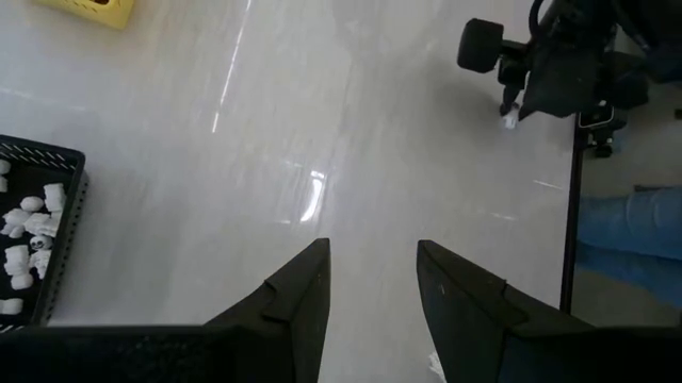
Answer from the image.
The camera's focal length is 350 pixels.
| the yellow basket at (112, 17) lateral side vs the fingertips | Left. |
| fingertip advance needed to reach the black basket at (46, 164) | 17.9 cm. |
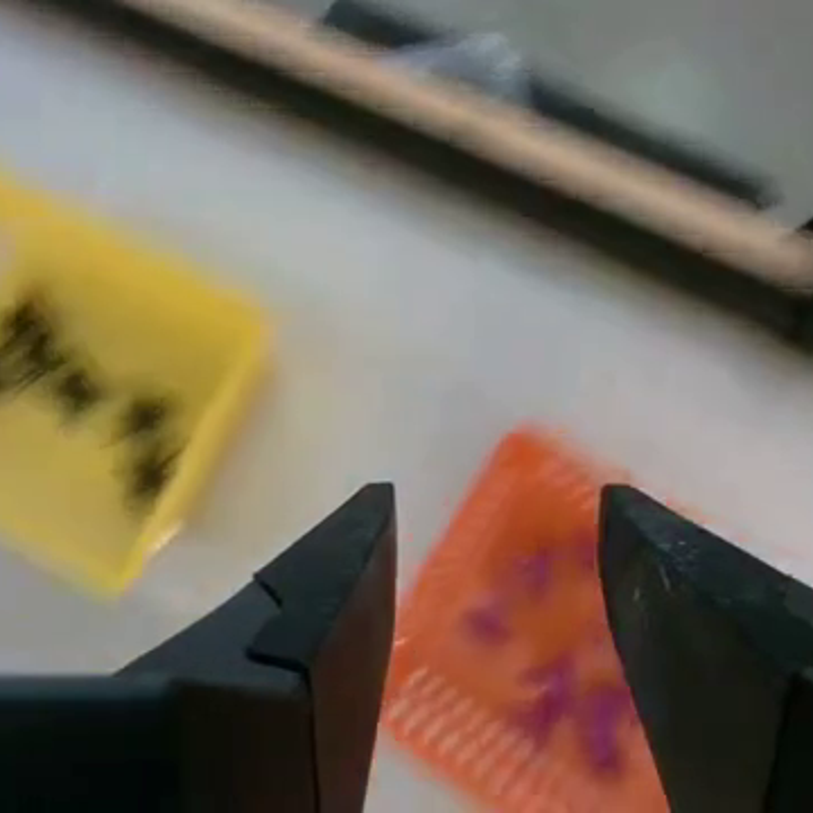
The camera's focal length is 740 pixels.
| the yellow basket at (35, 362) lateral side vs the fingertips | Left. |
| fingertip advance needed to reach the yellow basket | 20.6 cm. |
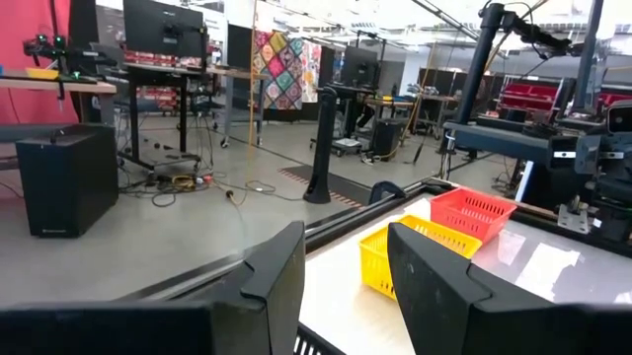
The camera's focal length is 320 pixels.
| the yellow basket at (464, 245) lateral side vs the fingertips | Right. |
| fingertip advance needed to reach the yellow basket at (464, 245) | 28.6 cm. |
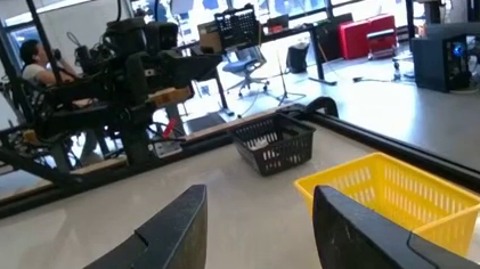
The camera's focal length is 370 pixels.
| the yellow basket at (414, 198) lateral side vs the fingertips | Right. |
| fingertip advance needed to reach the yellow basket | 24.4 cm. |
